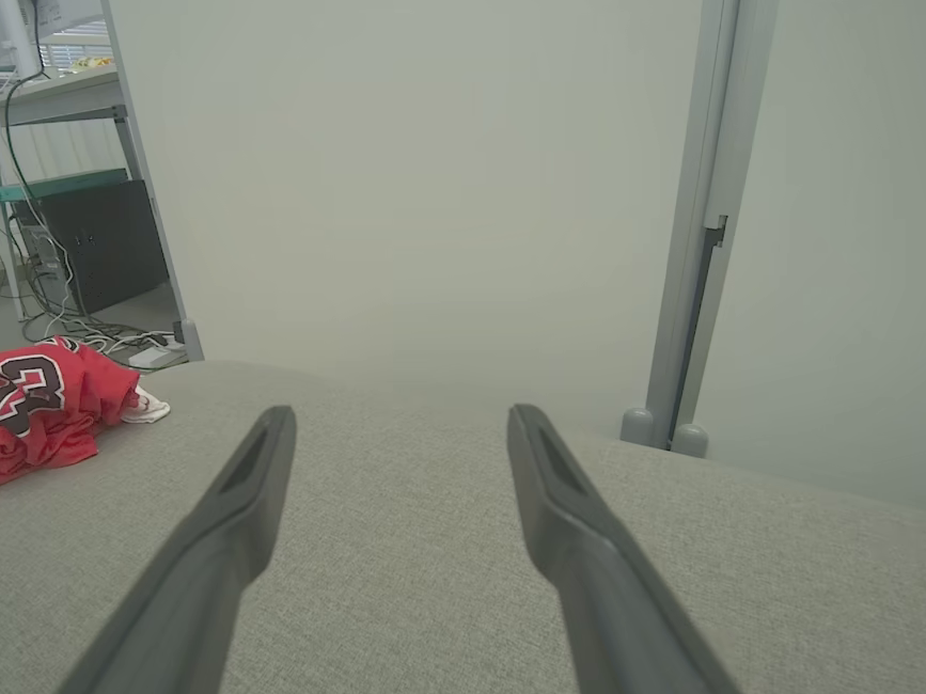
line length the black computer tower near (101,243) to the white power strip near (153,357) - 0.835m
